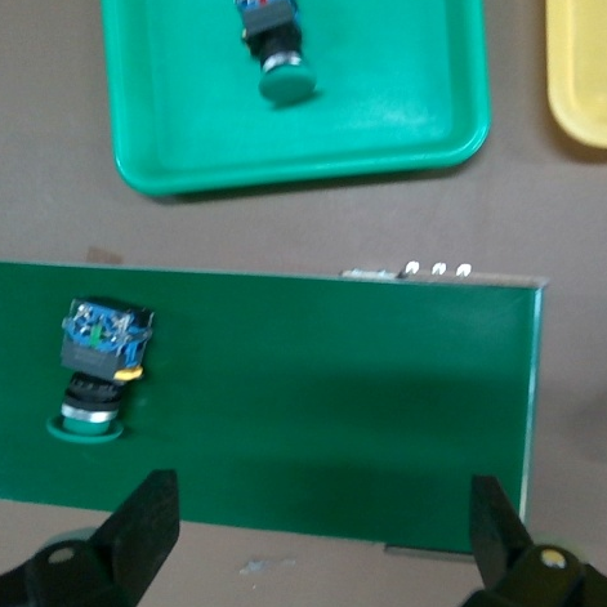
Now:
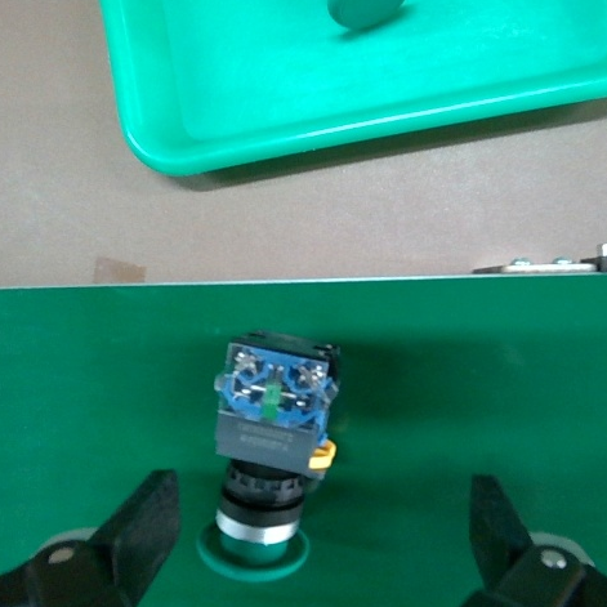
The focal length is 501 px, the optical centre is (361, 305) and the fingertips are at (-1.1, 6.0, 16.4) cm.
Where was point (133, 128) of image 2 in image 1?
[122, 159]
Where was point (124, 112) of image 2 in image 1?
[116, 148]
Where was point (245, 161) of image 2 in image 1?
[197, 189]
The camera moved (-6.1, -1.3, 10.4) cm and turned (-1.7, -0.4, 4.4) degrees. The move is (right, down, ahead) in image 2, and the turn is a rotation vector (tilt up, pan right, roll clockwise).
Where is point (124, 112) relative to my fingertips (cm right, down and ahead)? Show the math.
Match in image 1: (116, 148)
Lens distortion: small
Corrected for the turn = (116, 148) rotated by (1.7, 0.4, -4.4) degrees = (106, 151)
Disparity in y = 151 - 112 = 39 px
Pixels from centre = 151 - 305 = -154 px
Depth = (focal length × move down - pixels from centre × move ahead) / disparity = (501 × (-1.3) - (-154) × 10.4) / 39 = (-651.3 - (-1601.6)) / 39 = 950.3 / 39 = 24.4 cm
Right of the camera = (x - centre x) × depth / focal length = (124 - 361) × 24.4 / 501 = -11.5 cm
Down from the camera = (y - centre y) × depth / focal length = (112 - 305) × 24.4 / 501 = -9.4 cm
From the fingertips = (right, down, depth) - fingertips = (-11.5, -9.4, 24.4) - (-1.1, 6.0, 16.4) = (-10.4, -15.4, 8.0) cm
If I closed now, would that point be between the fingertips? no
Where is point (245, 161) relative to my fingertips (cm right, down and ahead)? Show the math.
Match in image 1: (197, 189)
Lens distortion: small
Corrected for the turn = (197, 189) rotated by (1.7, 0.4, -4.4) degrees = (191, 186)
Disparity in x = 191 - 245 = -54 px
Pixels from centre = 191 - 361 = -170 px
Depth = (focal length × move right - pixels from centre × move ahead) / disparity = (501 × (-6.1) - (-170) × 10.4) / (-54) = (-3056.1 - (-1768)) / (-54) = -1288.1 / (-54) = 23.9 cm
Right of the camera = (x - centre x) × depth / focal length = (245 - 361) × 23.9 / 501 = -5.5 cm
Down from the camera = (y - centre y) × depth / focal length = (161 - 305) × 23.9 / 501 = -6.9 cm
From the fingertips = (right, down, depth) - fingertips = (-5.5, -6.9, 23.9) - (-1.1, 6.0, 16.4) = (-4.4, -12.9, 7.5) cm
If I closed now, would that point be between the fingertips? no
